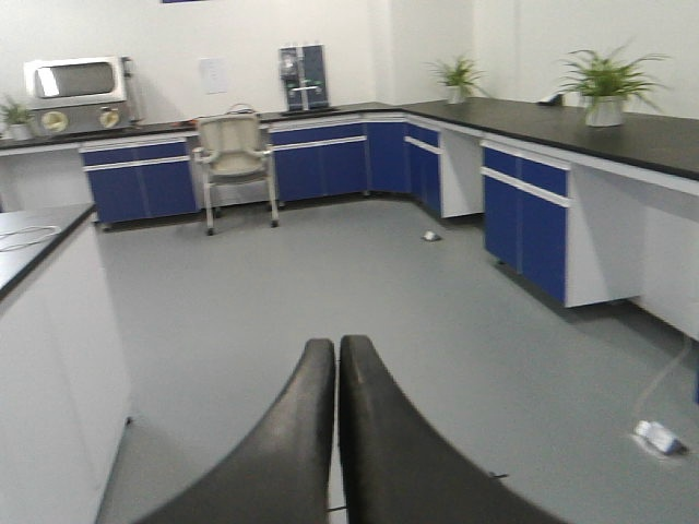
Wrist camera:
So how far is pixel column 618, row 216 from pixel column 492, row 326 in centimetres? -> The distance is about 63 centimeters.
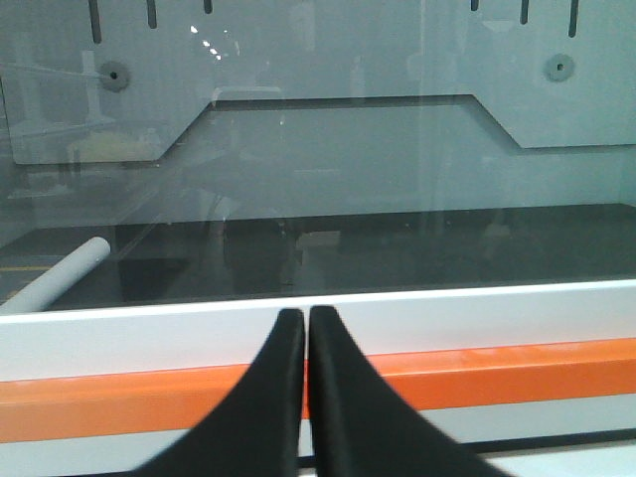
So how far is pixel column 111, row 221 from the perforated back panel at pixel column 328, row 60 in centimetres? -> The distance is about 52 centimeters.
